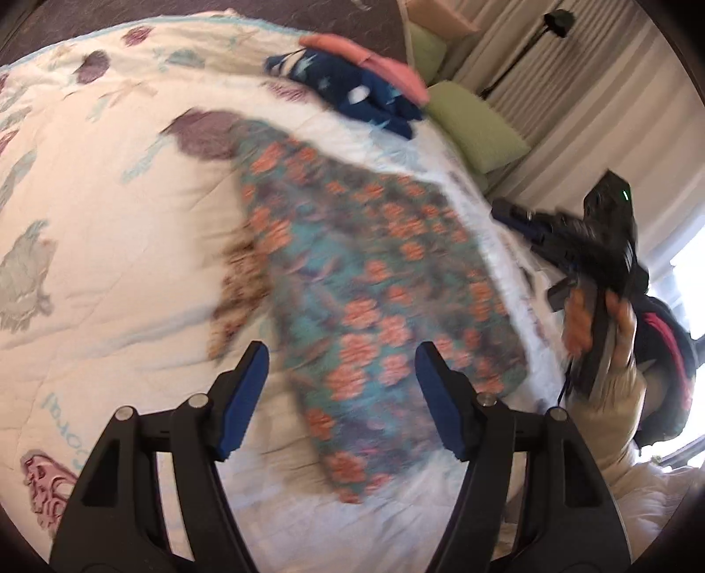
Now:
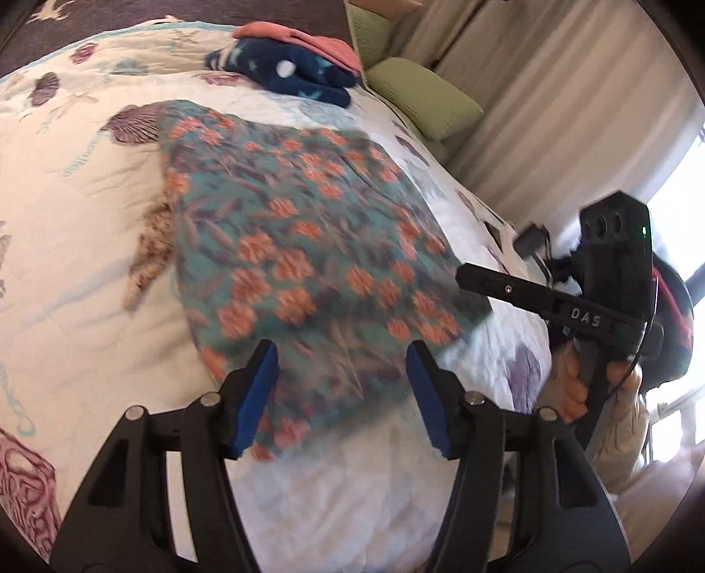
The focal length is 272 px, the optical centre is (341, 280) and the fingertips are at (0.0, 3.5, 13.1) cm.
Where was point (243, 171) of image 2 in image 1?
[336, 224]
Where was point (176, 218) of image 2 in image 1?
[271, 268]
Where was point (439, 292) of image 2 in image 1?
[494, 355]
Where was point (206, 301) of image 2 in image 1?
[310, 366]
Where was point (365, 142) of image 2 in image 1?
[439, 197]
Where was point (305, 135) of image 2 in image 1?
[385, 181]
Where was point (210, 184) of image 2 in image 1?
[310, 238]
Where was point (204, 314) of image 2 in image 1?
[307, 377]
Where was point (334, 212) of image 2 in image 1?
[418, 275]
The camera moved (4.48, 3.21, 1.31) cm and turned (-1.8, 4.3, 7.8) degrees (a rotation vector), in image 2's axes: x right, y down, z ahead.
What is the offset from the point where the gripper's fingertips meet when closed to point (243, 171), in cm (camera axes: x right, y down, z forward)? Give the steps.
Match in image 1: (336, 224)
Lens distortion: too large to triangulate
Depth by eye ≈ 17.4 cm
Right of the camera ≈ -7.0 cm
Down from the camera ≈ -7.8 cm
Offset = (right, down, depth) - fingertips = (-7.0, -7.8, 17.4) - (0.0, 3.5, 13.1) = (-7.0, -11.3, 4.3) cm
Between the fingers? no
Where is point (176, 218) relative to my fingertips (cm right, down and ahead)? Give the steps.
Match in image 1: (271, 268)
Lens distortion: too large to triangulate
Depth by eye ≈ 13.4 cm
Right of the camera ≈ -9.7 cm
Down from the camera ≈ -3.6 cm
Offset = (right, down, depth) - fingertips = (-9.7, -3.6, 13.4) - (0.0, 3.5, 13.1) = (-9.7, -7.1, 0.3) cm
Between the fingers? no
